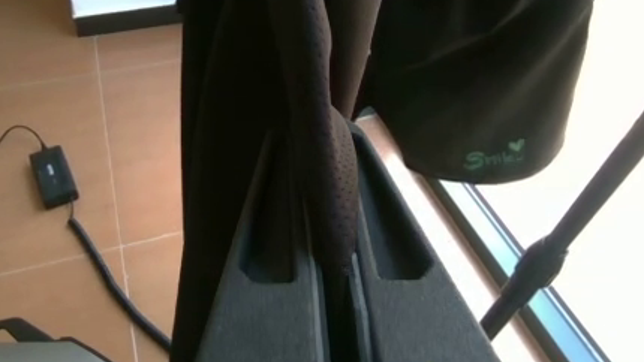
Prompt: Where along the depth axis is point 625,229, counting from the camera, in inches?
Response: 48.5

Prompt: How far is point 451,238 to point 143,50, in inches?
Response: 54.7

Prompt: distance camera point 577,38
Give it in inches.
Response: 22.8

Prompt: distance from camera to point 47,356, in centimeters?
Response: 85.8

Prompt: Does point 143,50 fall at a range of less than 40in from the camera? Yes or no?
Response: no

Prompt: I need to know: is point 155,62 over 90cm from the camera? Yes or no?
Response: yes

